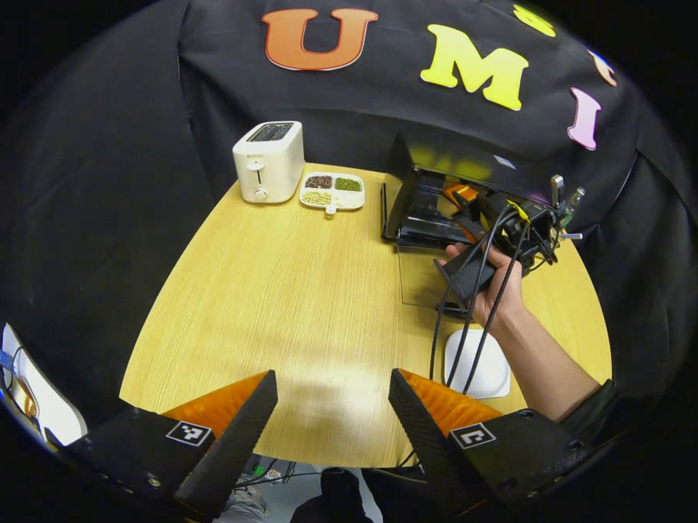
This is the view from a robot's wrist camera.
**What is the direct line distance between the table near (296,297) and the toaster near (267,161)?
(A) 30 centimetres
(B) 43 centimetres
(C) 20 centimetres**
(A) 30 centimetres

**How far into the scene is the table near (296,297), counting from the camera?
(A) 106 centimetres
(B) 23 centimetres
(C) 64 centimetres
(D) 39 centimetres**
(D) 39 centimetres

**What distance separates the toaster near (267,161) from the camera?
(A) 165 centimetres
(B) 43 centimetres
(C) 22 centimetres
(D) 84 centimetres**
(B) 43 centimetres

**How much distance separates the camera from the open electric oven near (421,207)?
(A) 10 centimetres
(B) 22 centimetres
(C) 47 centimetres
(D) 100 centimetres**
(C) 47 centimetres

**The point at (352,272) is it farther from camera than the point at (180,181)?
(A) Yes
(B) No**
(B) No

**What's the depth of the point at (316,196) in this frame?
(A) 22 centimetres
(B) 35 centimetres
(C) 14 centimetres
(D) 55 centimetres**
(D) 55 centimetres

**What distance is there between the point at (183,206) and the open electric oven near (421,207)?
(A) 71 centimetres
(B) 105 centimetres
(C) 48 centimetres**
(A) 71 centimetres

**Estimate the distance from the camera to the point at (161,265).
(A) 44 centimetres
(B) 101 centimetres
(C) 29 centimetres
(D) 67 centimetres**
(D) 67 centimetres

